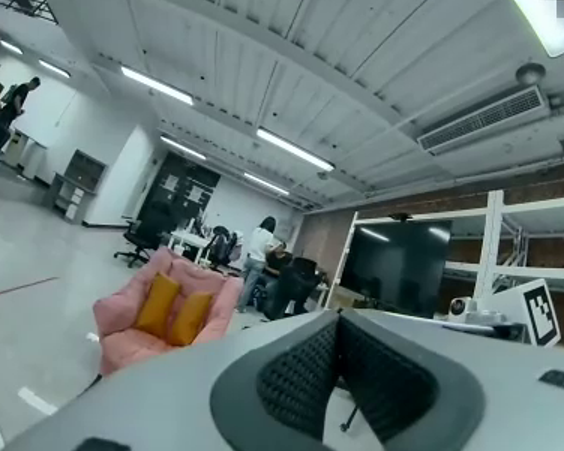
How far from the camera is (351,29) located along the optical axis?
139.1 cm

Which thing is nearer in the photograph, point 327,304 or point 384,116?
point 384,116

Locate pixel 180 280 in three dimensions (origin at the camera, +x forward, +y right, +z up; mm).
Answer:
(1480, -666, -364)

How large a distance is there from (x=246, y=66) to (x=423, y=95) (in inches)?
81.73

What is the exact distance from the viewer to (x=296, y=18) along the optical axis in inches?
59.17

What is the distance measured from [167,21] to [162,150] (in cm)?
372.1

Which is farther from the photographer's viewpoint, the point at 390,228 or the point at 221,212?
the point at 221,212

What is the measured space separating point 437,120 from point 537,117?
1046 millimetres

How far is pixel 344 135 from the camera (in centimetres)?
301.9

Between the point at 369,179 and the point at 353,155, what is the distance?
32.68 inches

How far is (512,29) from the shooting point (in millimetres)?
655

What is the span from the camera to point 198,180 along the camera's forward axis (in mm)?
5477

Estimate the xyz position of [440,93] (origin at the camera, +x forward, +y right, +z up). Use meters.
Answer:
(1.538, 1.414, 1.229)

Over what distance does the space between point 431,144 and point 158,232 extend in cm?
424.5

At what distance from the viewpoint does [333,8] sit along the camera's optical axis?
1277 millimetres

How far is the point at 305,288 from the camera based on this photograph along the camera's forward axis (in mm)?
2568

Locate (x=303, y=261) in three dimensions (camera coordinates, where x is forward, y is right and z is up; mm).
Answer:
(2591, 239, -415)

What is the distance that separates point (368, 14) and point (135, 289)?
2422 mm

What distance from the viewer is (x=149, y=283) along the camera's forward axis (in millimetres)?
1334

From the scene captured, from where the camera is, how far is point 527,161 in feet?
4.117

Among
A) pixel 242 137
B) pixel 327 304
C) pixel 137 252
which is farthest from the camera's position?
pixel 242 137

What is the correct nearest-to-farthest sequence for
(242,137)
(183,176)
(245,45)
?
(245,45) < (242,137) < (183,176)

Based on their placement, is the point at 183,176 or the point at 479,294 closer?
the point at 479,294
